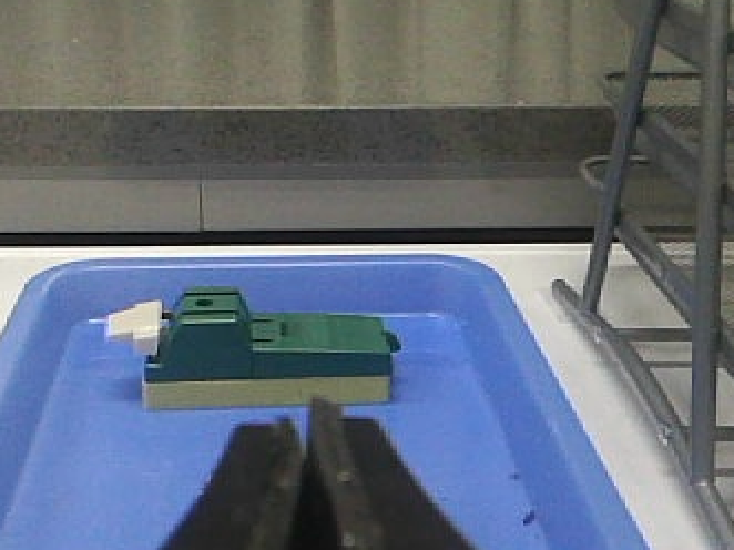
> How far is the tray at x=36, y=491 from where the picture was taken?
17.9 inches
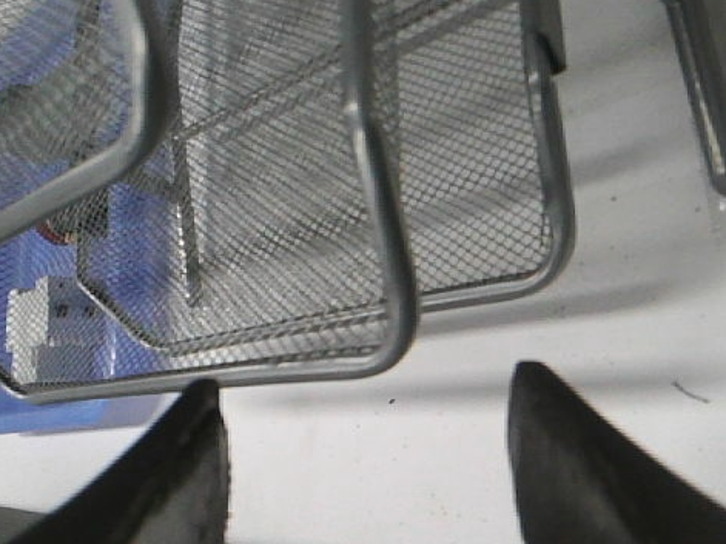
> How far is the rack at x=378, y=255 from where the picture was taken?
5.5 inches
